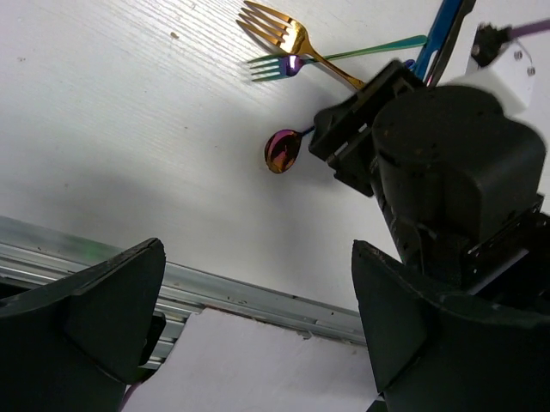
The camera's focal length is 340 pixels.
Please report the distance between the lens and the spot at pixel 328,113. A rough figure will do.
Its depth is about 33 centimetres.
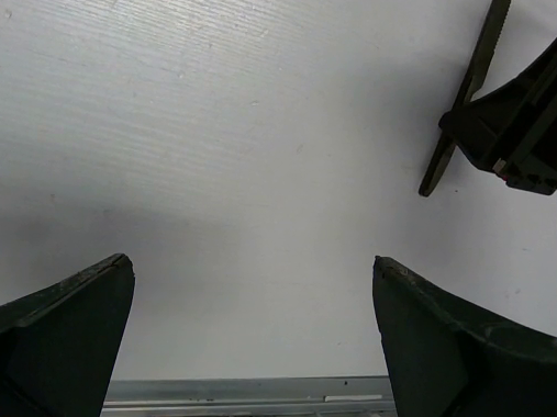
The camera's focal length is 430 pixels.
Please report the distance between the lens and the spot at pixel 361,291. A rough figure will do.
Its depth is about 39 centimetres.
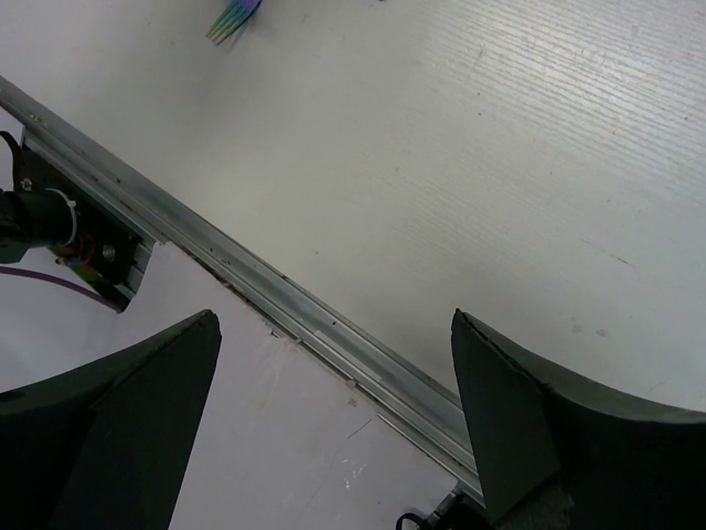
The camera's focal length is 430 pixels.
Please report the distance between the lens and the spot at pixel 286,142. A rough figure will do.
Its depth is about 37 centimetres.
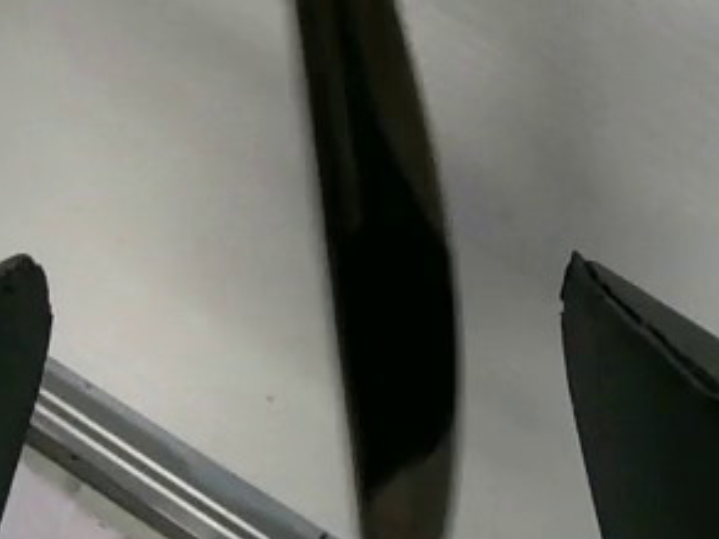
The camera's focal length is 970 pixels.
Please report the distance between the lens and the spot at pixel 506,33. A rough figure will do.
Its depth is about 23 centimetres.
